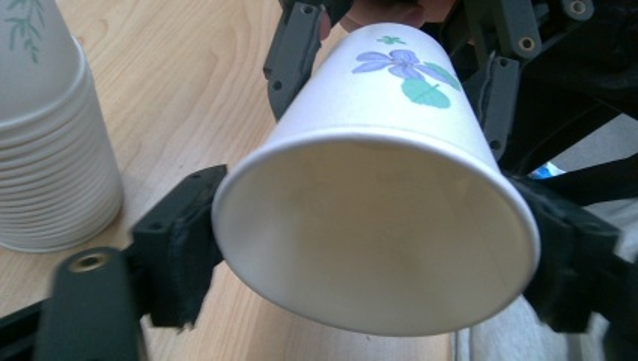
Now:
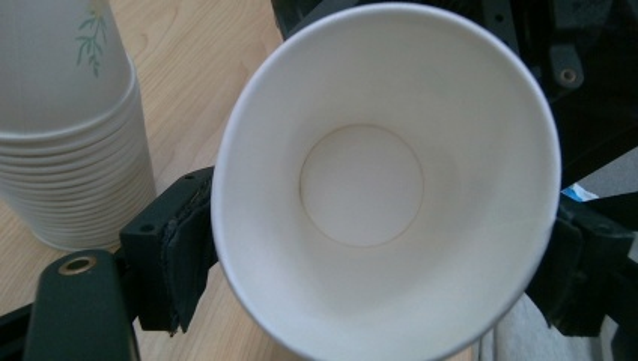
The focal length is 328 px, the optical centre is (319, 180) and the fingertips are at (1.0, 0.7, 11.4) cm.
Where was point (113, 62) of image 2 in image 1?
[55, 46]
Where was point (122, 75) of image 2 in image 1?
[68, 60]
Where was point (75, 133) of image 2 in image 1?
[17, 126]
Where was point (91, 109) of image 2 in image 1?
[33, 98]
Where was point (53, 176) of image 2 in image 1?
[2, 173]
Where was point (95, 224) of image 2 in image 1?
[55, 223]
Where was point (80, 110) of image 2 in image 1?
[20, 100]
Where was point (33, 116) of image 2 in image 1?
out of view
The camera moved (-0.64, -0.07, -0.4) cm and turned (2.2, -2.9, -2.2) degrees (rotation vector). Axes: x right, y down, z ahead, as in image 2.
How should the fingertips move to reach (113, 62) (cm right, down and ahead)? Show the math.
In image 1: (55, 46)
Lens distortion: small
With the camera's turn undone = (55, 46) rotated by (-2.2, 2.9, 2.2) degrees = (90, 56)
Disparity in x = 90 - 113 = -23 px
Pixels from centre = 90 - 319 = -229 px
Depth = (focal length × move right - pixels from centre × move ahead) / disparity = (328 × (-0.64) - (-229) × (-0.4)) / (-23) = (-209.92 - 91.6) / (-23) = -301.52 / (-23) = 13.1 cm
Right of the camera = (x - centre x) × depth / focal length = (113 - 319) × 13.1 / 328 = -8.2 cm
Down from the camera = (y - centre y) × depth / focal length = (62 - 180) × 13.1 / 328 = -4.7 cm
From the fingertips = (right, down, depth) - fingertips = (-8.2, -4.7, 13.1) - (1.0, 0.7, 11.4) = (-9.2, -5.4, 1.7) cm
Between the fingers? no
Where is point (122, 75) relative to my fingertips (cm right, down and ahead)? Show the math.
In image 1: (68, 60)
Lens distortion: small
With the camera's turn undone = (68, 60) rotated by (-2.2, 2.9, 2.2) degrees = (101, 69)
Disparity in x = 101 - 122 = -21 px
Pixels from centre = 101 - 319 = -218 px
Depth = (focal length × move right - pixels from centre × move ahead) / disparity = (328 × (-0.64) - (-218) × (-0.4)) / (-21) = (-209.92 - 87.2) / (-21) = -297.12 / (-21) = 14.1 cm
Right of the camera = (x - centre x) × depth / focal length = (122 - 319) × 14.1 / 328 = -8.5 cm
Down from the camera = (y - centre y) × depth / focal length = (75 - 180) × 14.1 / 328 = -4.5 cm
From the fingertips = (right, down, depth) - fingertips = (-8.5, -4.5, 14.1) - (1.0, 0.7, 11.4) = (-9.5, -5.2, 2.7) cm
Between the fingers? no
